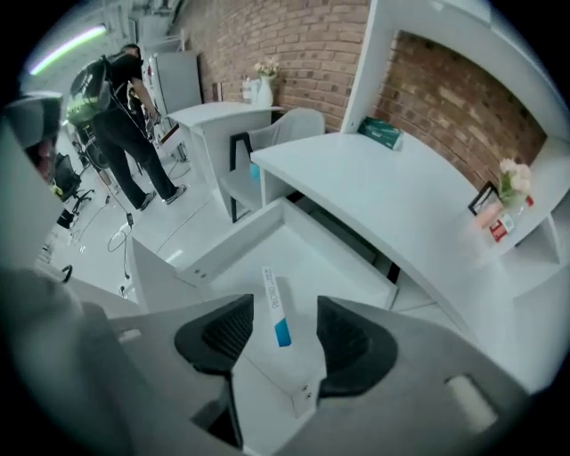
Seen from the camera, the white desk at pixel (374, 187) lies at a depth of 203 millimetres.
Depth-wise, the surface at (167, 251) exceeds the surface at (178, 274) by 654 millimetres.
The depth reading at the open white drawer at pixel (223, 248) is 276 millimetres.
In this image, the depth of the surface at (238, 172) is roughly 732 millimetres.
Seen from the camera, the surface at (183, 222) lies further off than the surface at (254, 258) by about 706 millimetres.
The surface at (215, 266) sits 290 millimetres from the camera.
